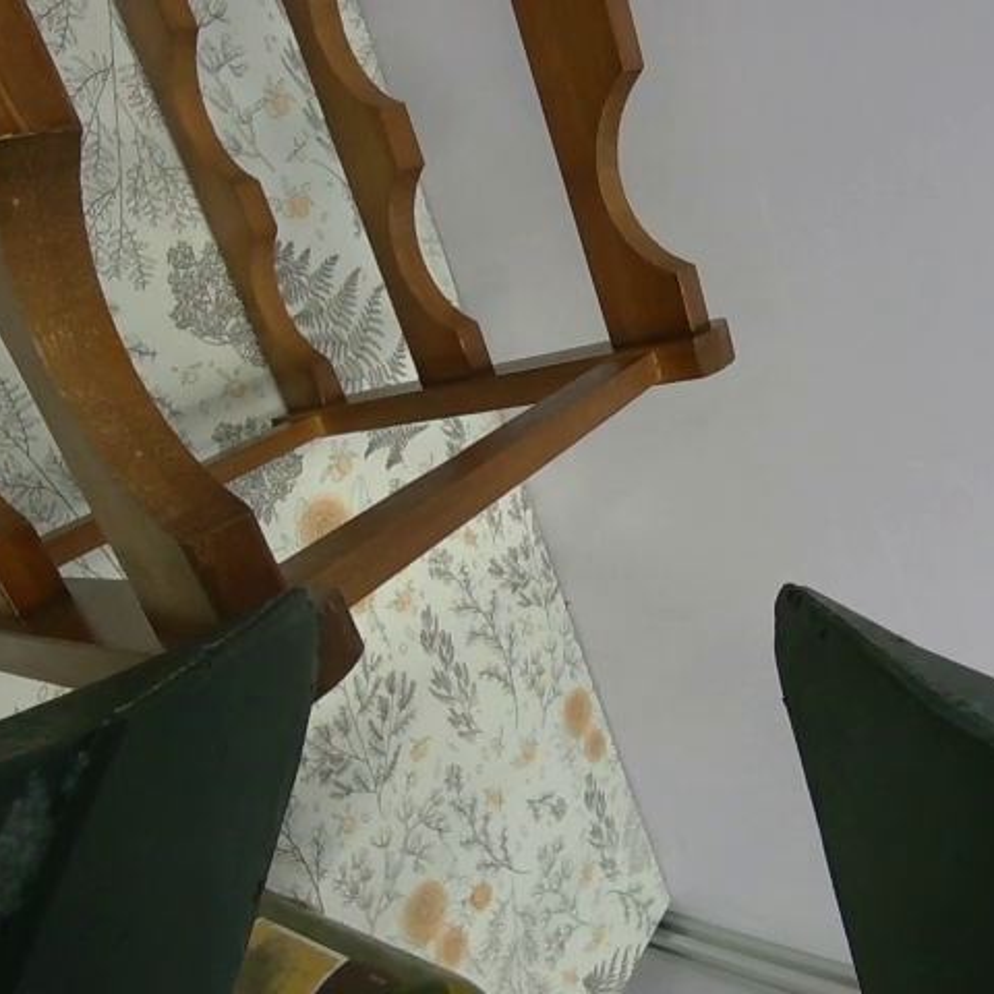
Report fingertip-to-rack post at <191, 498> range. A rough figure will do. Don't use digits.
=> three inches
